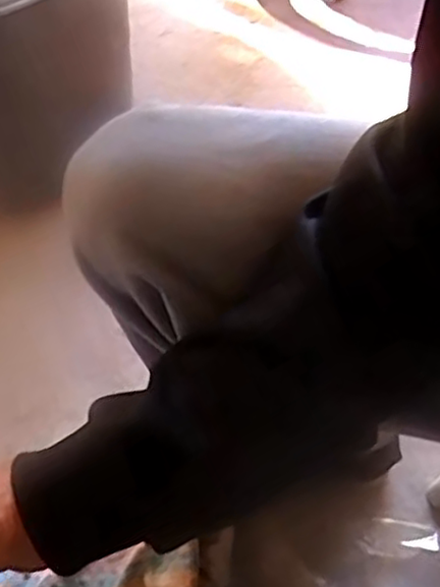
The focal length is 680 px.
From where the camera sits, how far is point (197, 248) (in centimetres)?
34.7

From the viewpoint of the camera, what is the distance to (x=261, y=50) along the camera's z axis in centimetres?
124.4

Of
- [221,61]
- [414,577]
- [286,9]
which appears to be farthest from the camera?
[286,9]

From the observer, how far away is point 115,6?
841 millimetres

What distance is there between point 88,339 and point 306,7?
35.88 inches

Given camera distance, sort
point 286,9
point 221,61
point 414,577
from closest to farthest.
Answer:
1. point 414,577
2. point 221,61
3. point 286,9

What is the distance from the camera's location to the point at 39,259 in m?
0.876

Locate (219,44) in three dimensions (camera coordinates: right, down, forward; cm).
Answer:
(-0.1, -48.6, 127.6)

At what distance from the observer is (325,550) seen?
662 millimetres

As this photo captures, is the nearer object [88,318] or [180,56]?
[88,318]

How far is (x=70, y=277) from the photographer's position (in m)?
0.867

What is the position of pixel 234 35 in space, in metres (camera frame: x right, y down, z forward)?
(0.029, -0.512, 1.295)

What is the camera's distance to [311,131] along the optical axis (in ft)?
1.231

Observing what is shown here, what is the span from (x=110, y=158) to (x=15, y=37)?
0.507 m

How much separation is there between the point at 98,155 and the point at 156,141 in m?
0.032

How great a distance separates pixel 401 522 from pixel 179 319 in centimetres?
42.9

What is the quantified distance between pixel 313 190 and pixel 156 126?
9.2cm

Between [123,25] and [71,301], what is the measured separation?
373mm

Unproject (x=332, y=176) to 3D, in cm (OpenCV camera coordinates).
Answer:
(5.9, -6.2, 35.6)

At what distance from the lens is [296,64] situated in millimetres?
1199

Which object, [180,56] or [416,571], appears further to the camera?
[180,56]

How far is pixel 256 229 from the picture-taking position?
13.75 inches

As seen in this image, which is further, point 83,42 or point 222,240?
point 83,42
